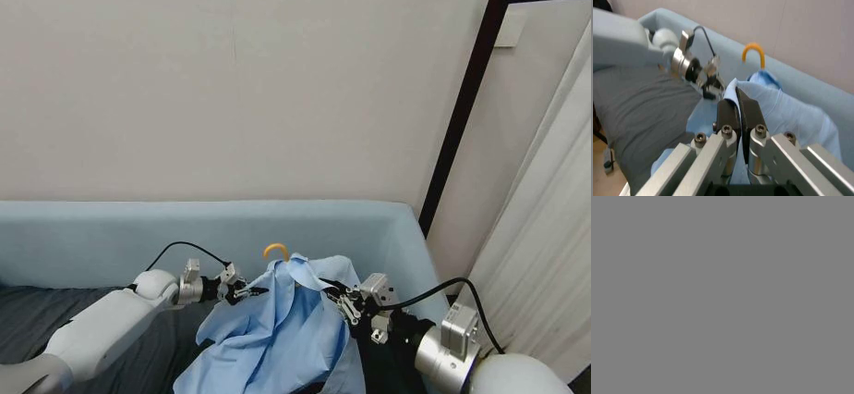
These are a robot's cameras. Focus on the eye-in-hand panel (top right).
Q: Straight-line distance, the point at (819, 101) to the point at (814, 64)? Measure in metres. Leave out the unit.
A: 0.165
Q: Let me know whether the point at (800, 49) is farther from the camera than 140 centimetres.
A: No.
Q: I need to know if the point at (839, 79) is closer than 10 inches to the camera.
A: No.
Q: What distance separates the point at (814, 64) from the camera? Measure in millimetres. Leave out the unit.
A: 654
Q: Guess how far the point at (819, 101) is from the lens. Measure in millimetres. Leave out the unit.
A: 570
